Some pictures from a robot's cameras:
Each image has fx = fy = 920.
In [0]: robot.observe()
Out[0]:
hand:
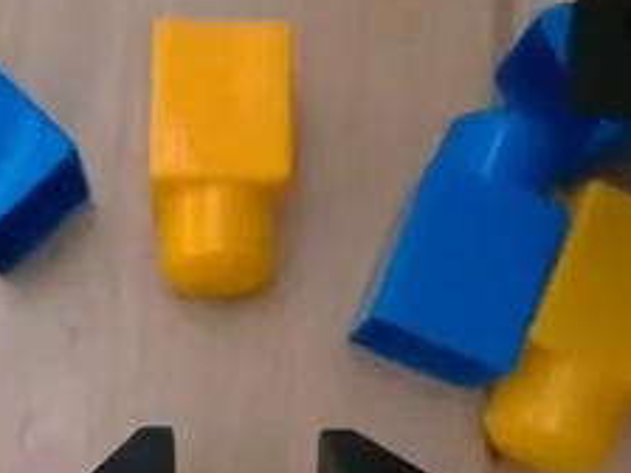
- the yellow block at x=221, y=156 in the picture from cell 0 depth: 200 mm.
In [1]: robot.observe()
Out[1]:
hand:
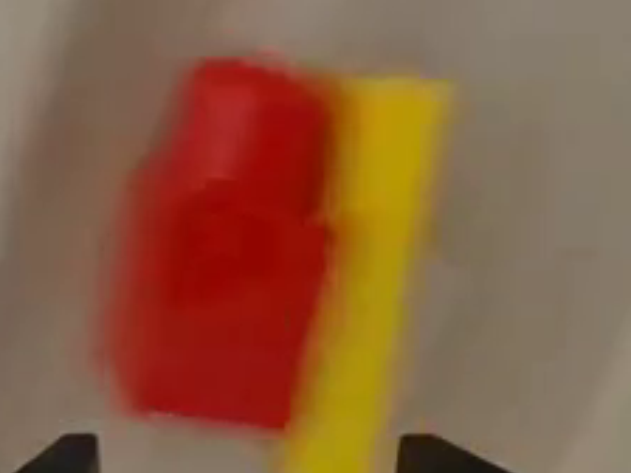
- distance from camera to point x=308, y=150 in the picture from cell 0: 237 mm.
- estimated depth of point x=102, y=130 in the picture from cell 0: 230 mm.
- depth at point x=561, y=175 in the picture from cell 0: 227 mm.
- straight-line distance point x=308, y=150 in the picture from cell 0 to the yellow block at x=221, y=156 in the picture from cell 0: 42 mm.
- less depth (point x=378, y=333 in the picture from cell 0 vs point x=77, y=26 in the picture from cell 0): Point x=378, y=333 in the picture from cell 0.
